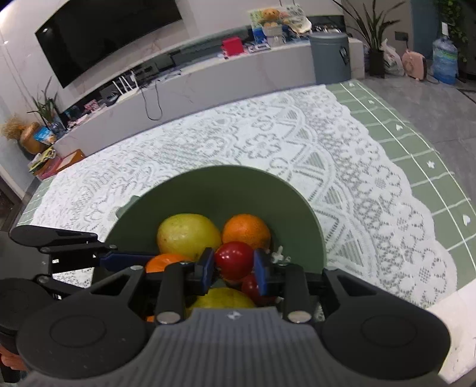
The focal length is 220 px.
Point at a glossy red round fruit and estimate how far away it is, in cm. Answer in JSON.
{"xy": [233, 257], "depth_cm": 14.4}
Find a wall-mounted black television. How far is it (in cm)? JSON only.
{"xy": [106, 29], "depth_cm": 108.2}
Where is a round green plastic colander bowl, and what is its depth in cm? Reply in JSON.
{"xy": [219, 192], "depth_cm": 22.4}
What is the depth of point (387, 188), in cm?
23.3
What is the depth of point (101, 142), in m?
1.667
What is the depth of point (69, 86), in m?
1.441
